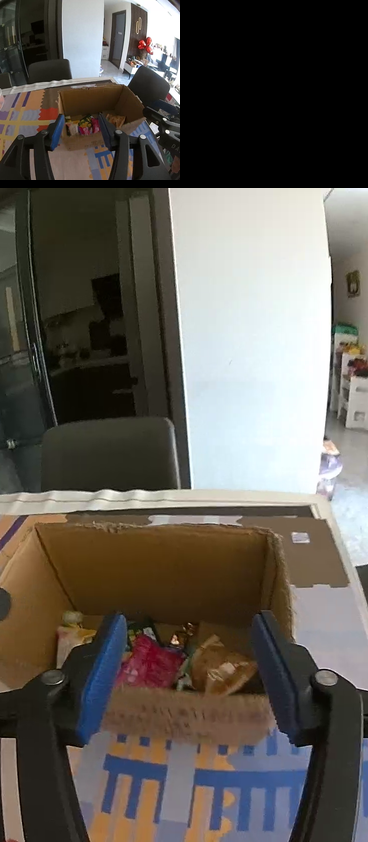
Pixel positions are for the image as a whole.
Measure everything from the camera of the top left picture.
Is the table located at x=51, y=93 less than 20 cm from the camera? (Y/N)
N
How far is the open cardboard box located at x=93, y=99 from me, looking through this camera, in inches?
About 11.8 in from the camera.
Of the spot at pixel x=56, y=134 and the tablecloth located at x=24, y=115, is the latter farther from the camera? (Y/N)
Y
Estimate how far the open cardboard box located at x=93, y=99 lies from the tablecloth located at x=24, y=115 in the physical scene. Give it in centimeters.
About 34.1 cm apart.
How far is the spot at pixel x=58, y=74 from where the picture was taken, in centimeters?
65.1 cm from the camera.
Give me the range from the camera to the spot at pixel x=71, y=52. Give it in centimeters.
Somewhere near 116.7 cm.
